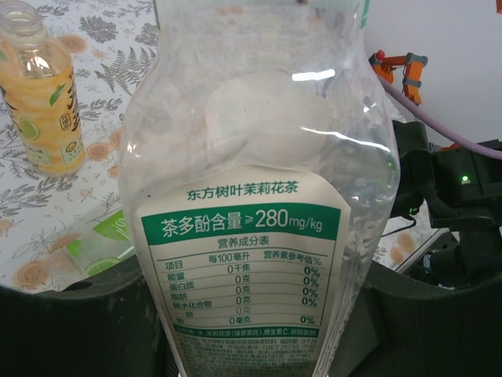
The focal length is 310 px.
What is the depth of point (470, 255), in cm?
44.4
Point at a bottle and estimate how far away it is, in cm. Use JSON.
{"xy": [37, 82], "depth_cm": 25.5}
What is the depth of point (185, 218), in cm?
6.2
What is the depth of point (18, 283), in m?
0.327
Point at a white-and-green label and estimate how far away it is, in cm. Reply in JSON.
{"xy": [245, 243], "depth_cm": 6.6}
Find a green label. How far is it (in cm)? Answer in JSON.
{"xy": [311, 220], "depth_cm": 6.4}
